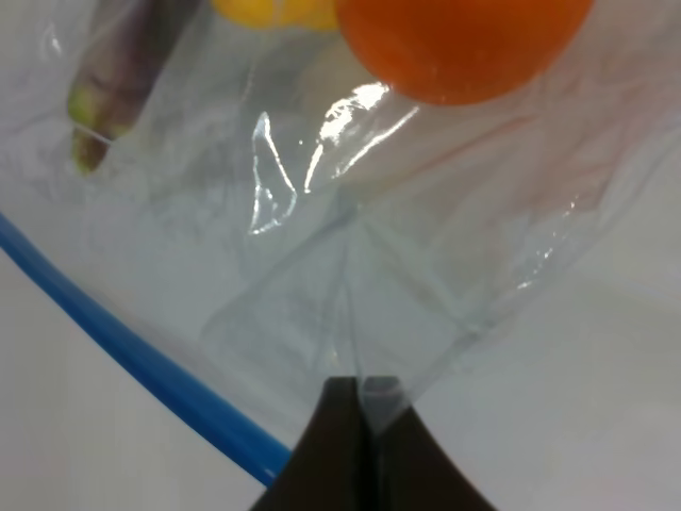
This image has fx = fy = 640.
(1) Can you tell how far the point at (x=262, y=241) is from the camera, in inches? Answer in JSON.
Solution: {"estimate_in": 11.4}
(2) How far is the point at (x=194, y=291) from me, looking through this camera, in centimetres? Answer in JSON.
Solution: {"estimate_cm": 31.2}
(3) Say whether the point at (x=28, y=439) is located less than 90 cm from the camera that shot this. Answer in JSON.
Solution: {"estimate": true}
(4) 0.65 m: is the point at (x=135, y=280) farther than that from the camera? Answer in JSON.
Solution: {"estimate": false}
